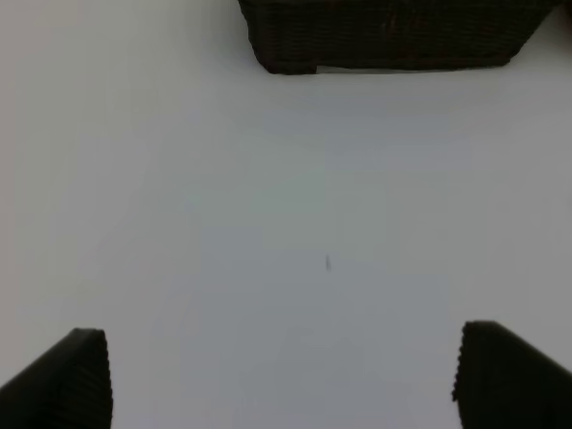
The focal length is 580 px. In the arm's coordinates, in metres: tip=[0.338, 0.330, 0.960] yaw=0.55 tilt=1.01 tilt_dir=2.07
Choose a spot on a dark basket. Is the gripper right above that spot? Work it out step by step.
Dark basket: pixel (388, 28)
Where the gripper would land: below the image
Error right in the image ≈ 0.114 m
Error up in the image ≈ 0.348 m
Image right, in the arm's axes = (cos(yaw), sin(yaw)) = (cos(0.55), sin(0.55)) = (0.853, 0.523)
Image up, in the arm's axes = (-sin(yaw), cos(yaw)) = (-0.523, 0.853)
Move = error right · image right + error up · image up = 0.114 · (0.853, 0.523) + 0.348 · (-0.523, 0.853) = (-0.085, 0.356) m
Goal = tip + move = (0.338, 0.330) + (-0.085, 0.356) = (0.253, 0.686) m
Distance to move = √((-0.085)² + 0.356²) = 0.366 m
Lined up (within 0.02 m)? 0.366 ≥ 0.02, so no
